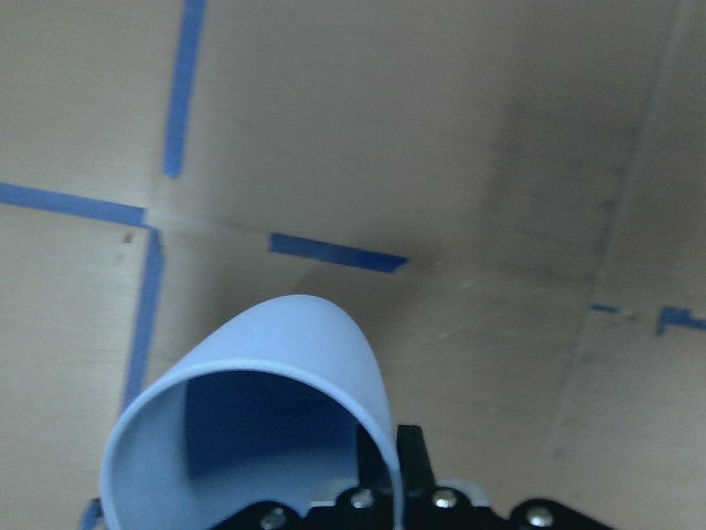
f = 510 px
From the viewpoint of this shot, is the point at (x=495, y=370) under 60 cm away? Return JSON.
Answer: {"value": true}
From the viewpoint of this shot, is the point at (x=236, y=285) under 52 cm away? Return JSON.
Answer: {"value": true}
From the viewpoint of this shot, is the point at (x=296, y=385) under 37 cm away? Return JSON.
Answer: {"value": true}
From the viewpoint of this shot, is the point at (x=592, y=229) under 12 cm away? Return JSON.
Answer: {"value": false}
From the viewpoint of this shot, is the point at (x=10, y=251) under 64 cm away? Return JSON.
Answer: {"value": true}
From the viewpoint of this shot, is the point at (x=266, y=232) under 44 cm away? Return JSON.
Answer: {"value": true}
